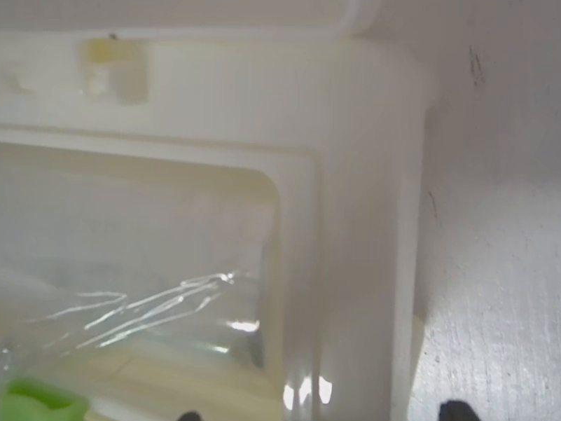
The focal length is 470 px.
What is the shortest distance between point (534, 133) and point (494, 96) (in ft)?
0.047

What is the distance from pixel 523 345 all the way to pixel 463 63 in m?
0.082

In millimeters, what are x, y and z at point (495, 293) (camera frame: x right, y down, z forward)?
(65, 23, 148)

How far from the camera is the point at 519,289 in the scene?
14.5cm

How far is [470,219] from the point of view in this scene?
0.144 metres

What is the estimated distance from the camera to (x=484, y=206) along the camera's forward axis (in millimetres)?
142

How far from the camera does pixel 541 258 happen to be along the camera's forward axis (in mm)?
141

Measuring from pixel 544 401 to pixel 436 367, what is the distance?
0.104ft

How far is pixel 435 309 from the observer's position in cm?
15.6

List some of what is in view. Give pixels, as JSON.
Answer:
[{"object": "dispenser box", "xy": [360, 234]}]

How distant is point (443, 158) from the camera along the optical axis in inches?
5.59

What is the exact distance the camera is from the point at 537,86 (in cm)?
12.9

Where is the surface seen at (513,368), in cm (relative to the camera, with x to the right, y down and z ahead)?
(7.2, 4.4, 15.2)

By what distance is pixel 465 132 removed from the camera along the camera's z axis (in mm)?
138
